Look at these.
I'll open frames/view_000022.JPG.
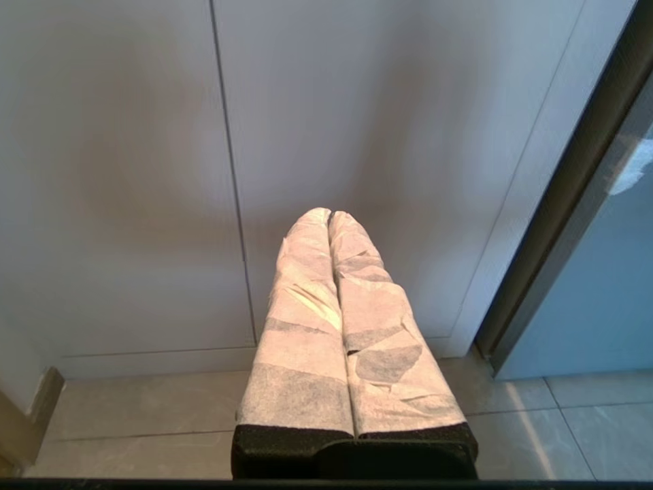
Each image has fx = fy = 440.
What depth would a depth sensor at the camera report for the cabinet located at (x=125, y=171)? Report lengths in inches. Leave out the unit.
26.4
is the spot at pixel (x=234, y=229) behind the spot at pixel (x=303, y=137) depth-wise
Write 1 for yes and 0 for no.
1
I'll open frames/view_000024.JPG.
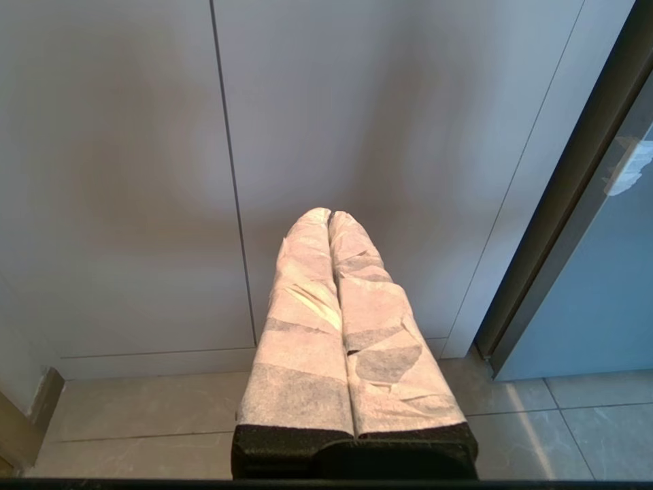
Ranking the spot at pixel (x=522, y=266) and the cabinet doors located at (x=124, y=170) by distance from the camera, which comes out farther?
spot at pixel (x=522, y=266)
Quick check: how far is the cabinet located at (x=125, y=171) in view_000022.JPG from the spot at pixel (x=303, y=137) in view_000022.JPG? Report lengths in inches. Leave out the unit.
11.0
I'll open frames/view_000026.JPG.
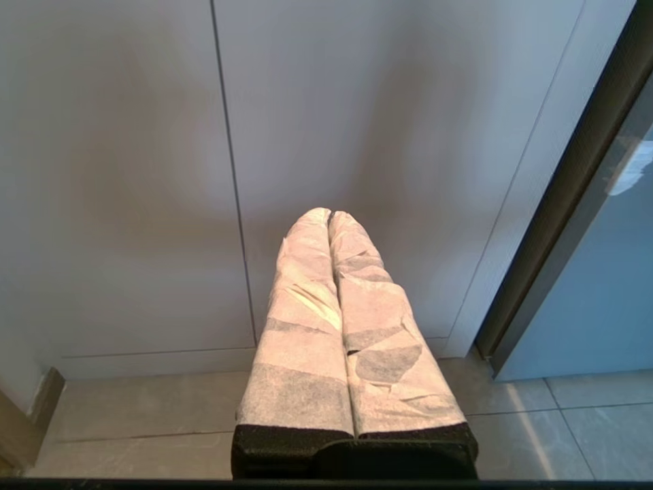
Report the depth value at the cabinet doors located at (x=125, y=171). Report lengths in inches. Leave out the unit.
26.4
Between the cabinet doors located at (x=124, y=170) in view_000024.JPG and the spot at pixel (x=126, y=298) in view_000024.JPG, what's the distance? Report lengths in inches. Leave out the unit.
12.7
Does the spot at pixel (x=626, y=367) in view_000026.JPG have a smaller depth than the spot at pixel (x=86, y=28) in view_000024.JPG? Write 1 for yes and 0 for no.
0
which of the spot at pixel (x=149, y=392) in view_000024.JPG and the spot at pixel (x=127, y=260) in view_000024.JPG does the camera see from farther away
spot at pixel (x=149, y=392) in view_000024.JPG
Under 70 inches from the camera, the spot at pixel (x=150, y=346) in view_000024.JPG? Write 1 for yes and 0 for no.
1
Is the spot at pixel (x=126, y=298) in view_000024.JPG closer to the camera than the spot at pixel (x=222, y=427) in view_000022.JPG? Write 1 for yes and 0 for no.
1
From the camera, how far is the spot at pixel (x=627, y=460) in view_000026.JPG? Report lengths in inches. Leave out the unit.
41.1
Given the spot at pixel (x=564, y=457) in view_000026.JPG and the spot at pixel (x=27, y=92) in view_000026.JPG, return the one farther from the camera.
spot at pixel (x=564, y=457) in view_000026.JPG
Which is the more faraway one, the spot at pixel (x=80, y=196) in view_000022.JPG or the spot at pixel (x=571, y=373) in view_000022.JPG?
spot at pixel (x=571, y=373) in view_000022.JPG
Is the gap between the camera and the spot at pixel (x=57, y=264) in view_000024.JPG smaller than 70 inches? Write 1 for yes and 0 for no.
1
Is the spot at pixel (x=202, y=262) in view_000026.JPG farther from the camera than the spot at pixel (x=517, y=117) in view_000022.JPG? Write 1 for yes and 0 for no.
1
